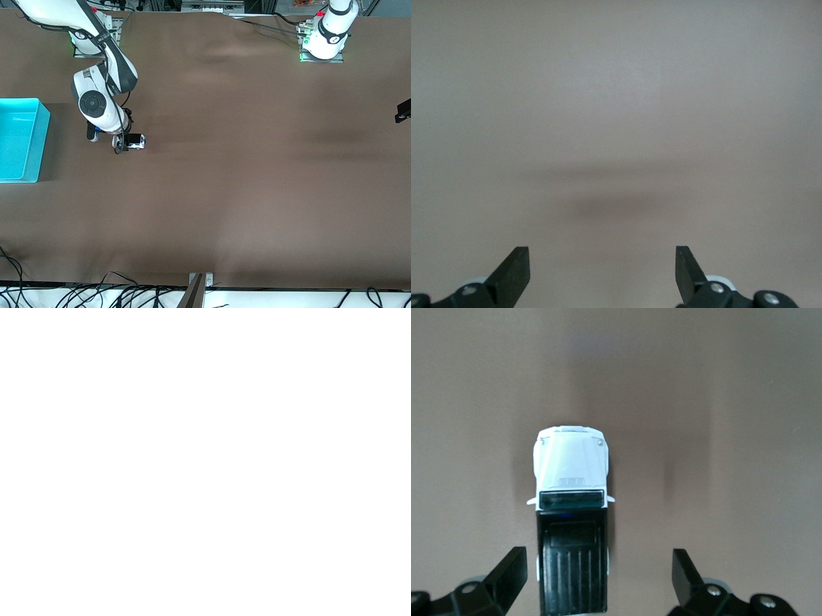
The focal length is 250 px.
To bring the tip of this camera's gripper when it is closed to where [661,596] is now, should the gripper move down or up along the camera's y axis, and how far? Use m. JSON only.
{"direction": "down", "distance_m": 0.060}

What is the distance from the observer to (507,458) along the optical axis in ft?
0.624

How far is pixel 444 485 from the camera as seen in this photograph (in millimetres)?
185

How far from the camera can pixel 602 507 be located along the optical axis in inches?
6.29

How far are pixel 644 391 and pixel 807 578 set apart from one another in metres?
0.245

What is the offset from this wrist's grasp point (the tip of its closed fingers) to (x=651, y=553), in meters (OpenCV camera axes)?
(0.040, 0.019, 0.053)

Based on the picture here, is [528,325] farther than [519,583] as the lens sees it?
Yes

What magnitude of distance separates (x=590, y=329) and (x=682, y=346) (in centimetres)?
7.5

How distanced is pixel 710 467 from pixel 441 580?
23.7cm

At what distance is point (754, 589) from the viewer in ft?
0.780

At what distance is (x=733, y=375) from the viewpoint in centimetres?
21.2

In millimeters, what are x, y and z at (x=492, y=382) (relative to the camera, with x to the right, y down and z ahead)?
(-93, -60, 183)

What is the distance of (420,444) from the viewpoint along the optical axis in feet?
0.588

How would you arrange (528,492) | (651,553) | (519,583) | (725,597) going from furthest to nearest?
(651,553) → (528,492) → (519,583) → (725,597)

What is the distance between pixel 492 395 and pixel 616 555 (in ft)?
0.530

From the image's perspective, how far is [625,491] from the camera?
20.7 cm

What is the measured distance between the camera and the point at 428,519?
185 millimetres

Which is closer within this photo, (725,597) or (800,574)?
(725,597)

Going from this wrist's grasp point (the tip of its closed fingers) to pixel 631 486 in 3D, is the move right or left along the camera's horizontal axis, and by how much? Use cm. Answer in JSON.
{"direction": "right", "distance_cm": 2.2}

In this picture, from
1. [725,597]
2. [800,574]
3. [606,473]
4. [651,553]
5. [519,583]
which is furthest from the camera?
[800,574]

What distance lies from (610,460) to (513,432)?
3.04 inches

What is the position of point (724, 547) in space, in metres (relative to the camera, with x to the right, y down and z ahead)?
(0.098, 0.078, 0.228)

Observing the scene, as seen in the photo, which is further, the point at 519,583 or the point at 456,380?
the point at 456,380

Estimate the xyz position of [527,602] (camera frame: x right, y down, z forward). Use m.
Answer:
(-0.075, 0.116, 0.204)

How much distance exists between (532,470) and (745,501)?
18.9cm

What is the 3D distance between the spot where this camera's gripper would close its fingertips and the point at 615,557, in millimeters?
53

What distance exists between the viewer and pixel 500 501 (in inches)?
7.58
